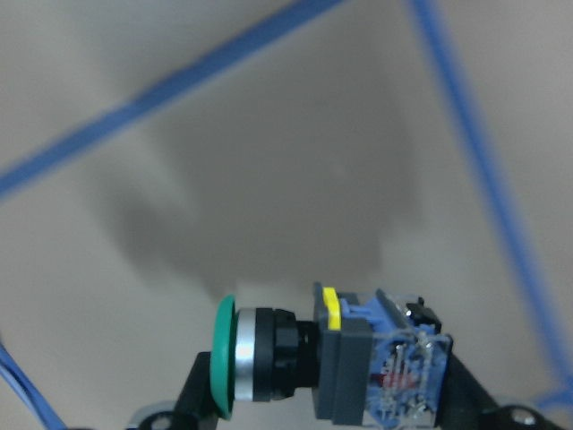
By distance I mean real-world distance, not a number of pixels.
The spot at pixel (457, 245) lies at a distance from the spot at pixel (207, 150) of about 0.128 m.
The spot at pixel (95, 155) lies at a distance from the spot at pixel (120, 407) of about 0.125 m.
Out of the spot at pixel (247, 375) and the spot at pixel (120, 407), closest to the camera is the spot at pixel (247, 375).
Seen from the camera, the spot at pixel (262, 41) lies at a depth of 0.178 m.
From where the picture was taken, the spot at pixel (457, 245) is about 0.204 m away.
